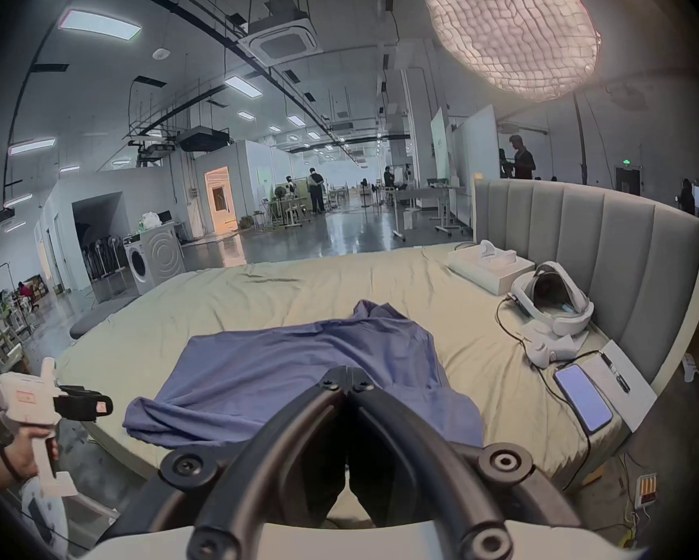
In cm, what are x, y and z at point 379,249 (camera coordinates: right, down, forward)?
(40.9, -41.2, 306.6)

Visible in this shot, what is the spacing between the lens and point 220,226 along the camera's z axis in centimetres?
708.2

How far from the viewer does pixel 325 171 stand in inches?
275.81

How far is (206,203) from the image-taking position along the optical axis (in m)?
6.734

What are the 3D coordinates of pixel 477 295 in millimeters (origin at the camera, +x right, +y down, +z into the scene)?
(406, 51, 658)

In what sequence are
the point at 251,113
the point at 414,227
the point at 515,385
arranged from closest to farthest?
1. the point at 515,385
2. the point at 414,227
3. the point at 251,113

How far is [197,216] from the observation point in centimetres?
664.9

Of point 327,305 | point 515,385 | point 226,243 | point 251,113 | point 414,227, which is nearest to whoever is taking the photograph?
point 515,385

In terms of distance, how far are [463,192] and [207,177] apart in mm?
7848

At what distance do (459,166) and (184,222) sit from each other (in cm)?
803.7

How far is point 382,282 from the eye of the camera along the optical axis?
842mm

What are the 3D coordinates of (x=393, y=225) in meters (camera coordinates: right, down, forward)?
(0.882, -1.067, 4.423)

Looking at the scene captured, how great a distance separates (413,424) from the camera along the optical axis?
2.65 inches

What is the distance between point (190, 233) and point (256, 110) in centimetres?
467.9

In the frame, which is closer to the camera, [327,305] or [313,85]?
[327,305]

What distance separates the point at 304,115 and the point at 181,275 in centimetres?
750.1

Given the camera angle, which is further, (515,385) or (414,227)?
(414,227)

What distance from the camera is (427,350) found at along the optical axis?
1.520ft

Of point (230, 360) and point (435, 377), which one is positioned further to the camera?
point (230, 360)

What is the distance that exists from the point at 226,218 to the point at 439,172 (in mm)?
6853

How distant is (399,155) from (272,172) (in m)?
4.334

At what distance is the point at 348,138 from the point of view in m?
6.885

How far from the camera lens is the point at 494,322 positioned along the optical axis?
52.5 centimetres
